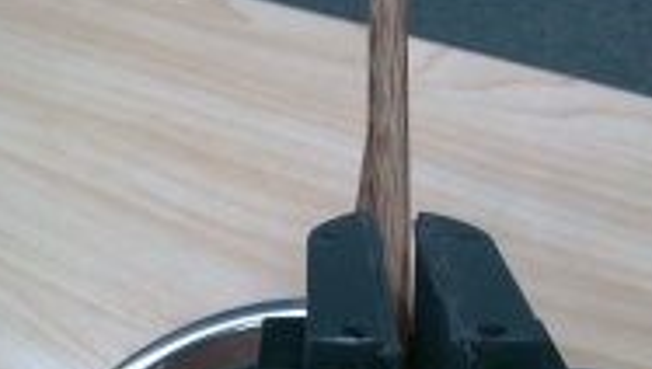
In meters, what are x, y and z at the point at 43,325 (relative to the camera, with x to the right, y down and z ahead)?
(-0.099, 0.050, 0.264)

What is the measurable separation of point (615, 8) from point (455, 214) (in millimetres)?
1151

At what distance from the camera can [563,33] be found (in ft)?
4.149

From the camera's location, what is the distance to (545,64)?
1.216 metres

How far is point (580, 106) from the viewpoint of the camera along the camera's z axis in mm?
305

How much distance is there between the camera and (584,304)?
9.54 inches

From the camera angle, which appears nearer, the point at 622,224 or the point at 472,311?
the point at 472,311

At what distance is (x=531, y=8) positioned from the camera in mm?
1323

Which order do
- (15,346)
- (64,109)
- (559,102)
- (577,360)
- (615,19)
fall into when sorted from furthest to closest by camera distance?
(615,19), (64,109), (559,102), (15,346), (577,360)

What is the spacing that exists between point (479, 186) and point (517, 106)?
1.86 inches

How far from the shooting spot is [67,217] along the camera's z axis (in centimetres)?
29.9

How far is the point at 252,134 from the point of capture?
317 millimetres

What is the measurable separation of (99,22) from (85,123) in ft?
0.252

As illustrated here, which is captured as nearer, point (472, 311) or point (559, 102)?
point (472, 311)

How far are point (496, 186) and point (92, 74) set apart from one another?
0.198 meters

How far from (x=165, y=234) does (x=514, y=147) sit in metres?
0.137

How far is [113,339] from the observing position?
0.840 ft

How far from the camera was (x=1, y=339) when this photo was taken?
0.860 ft

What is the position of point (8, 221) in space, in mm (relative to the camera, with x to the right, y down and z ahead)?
(-126, 15, 301)

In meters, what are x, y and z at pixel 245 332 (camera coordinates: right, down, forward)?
(-0.021, 0.039, 0.194)

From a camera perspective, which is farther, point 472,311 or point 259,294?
point 259,294

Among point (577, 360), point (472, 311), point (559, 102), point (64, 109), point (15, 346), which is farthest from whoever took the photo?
point (64, 109)

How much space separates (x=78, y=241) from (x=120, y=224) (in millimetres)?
17
